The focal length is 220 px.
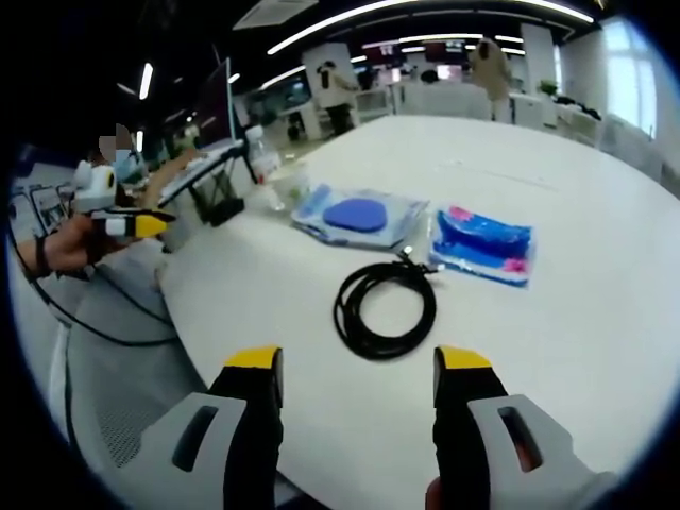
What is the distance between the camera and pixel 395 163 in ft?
1.629

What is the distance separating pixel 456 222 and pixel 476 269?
6.3 centimetres

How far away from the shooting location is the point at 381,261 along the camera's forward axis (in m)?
0.274

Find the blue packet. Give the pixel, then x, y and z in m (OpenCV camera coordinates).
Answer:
(480,243), at (0.155, -0.007, 0.238)

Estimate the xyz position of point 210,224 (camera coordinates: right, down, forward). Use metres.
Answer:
(-0.356, -0.063, 0.490)

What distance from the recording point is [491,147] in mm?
492

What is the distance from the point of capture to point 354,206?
35.9 centimetres

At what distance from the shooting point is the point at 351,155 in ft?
1.979

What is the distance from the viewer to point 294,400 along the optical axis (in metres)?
0.167

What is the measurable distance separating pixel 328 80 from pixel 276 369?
3.615m

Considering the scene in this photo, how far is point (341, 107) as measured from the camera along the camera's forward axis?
9.272 ft

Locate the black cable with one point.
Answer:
(385, 306)

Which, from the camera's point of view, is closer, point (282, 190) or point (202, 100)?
point (282, 190)

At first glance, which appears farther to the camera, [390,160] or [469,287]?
[390,160]

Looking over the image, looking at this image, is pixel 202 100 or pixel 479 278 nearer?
pixel 479 278

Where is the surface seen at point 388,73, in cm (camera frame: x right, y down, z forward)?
(58.4, -276.5, 271.6)

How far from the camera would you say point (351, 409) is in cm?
15.4

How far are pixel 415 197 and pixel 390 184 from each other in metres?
0.072

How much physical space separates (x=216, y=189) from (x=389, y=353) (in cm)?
56.8
